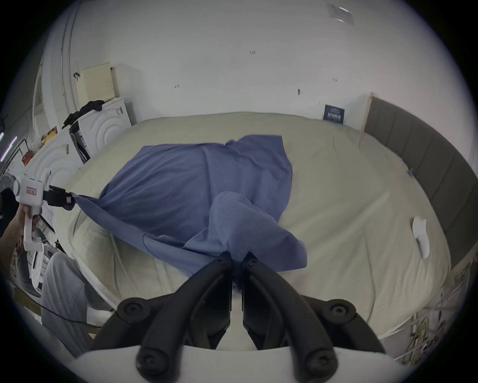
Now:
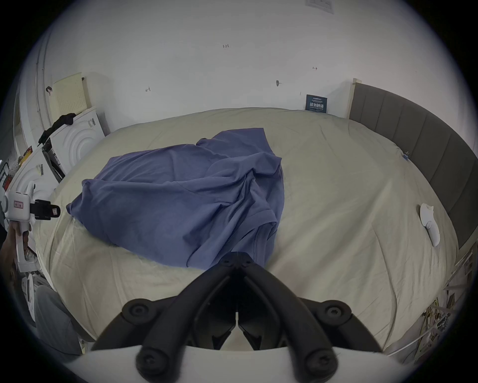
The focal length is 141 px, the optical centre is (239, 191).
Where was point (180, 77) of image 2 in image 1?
[209, 78]
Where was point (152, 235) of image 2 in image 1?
[190, 210]
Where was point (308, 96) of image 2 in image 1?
[326, 106]
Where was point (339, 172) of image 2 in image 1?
[340, 179]
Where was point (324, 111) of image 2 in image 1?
[341, 122]
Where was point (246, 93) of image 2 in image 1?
[269, 99]
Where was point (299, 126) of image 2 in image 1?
[314, 135]
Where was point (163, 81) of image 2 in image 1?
[192, 80]
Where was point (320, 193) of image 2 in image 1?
[321, 193]
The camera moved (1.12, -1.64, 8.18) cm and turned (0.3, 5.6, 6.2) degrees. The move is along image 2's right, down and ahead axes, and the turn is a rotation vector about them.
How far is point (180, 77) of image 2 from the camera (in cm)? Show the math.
In image 1: (209, 78)
Lens distortion: too large to triangulate
Depth by eye: about 73.3 cm
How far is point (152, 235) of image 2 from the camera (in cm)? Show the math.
In image 1: (190, 210)
Lens distortion: too large to triangulate
Depth by eye: about 18.5 cm
